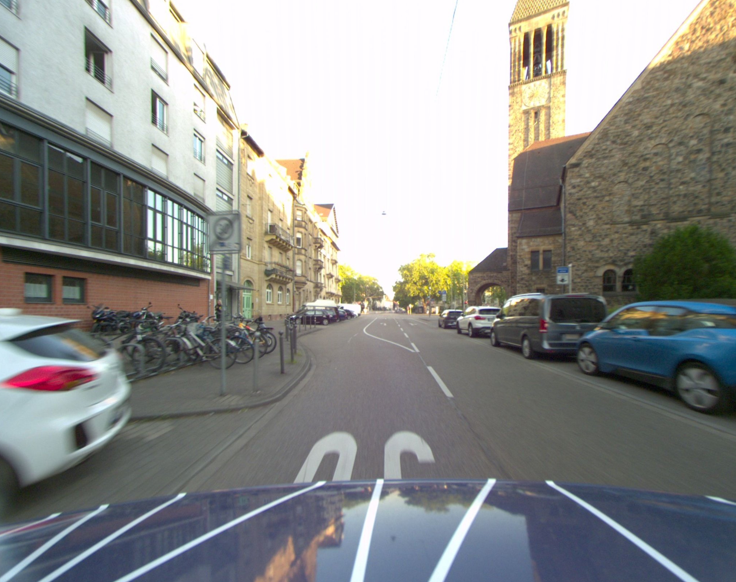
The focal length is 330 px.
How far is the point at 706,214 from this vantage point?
17994 mm

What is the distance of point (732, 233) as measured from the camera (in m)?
17.4

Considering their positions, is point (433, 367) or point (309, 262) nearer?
point (433, 367)

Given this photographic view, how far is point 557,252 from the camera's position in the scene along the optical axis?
23368 millimetres

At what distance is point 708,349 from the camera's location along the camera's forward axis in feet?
13.6

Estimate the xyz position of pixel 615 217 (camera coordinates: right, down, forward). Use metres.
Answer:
(15.21, -4.47, 20.03)

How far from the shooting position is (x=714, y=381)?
13.2 ft

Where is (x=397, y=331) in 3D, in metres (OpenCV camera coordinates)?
(2.15, 2.89, 22.92)

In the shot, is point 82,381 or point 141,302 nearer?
point 82,381

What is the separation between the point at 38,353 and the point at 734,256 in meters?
24.8

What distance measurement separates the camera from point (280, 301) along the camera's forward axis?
36.7 metres

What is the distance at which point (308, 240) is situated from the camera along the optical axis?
49984 mm

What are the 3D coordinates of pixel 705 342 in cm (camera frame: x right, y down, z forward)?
(455, 70, 423)

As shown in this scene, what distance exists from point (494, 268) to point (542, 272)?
2396 centimetres

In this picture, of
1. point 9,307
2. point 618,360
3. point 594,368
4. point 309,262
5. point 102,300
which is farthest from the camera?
point 309,262

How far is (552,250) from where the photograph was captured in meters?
23.6

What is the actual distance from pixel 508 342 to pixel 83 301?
53.3ft

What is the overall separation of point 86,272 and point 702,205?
30566 mm

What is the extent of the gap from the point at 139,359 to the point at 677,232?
2420 centimetres

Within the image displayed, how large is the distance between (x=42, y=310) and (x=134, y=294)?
4.24 m

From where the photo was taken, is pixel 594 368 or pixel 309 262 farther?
pixel 309 262

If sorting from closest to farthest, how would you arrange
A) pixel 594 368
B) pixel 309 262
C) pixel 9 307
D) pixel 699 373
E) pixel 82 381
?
pixel 82 381 → pixel 699 373 → pixel 594 368 → pixel 9 307 → pixel 309 262

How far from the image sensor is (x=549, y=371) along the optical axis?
7.92 metres
